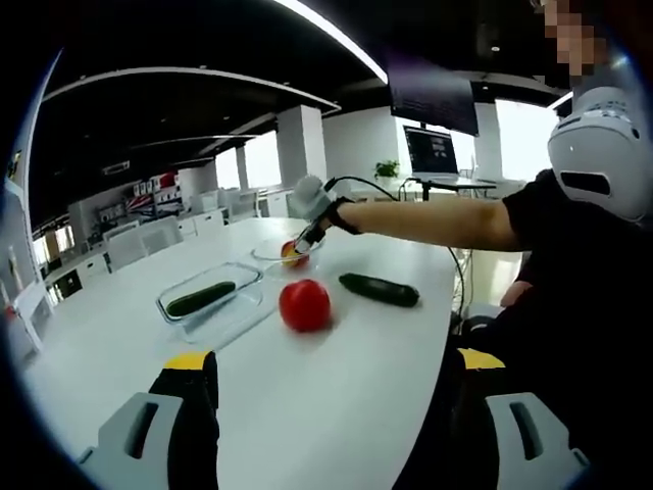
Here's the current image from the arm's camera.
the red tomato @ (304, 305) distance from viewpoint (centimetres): 28.2
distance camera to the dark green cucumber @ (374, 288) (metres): 0.353
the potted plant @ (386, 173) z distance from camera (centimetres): 271.7
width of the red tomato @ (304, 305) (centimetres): 7.1
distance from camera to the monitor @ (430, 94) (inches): 27.6
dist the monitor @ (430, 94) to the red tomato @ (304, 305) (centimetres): 98.0
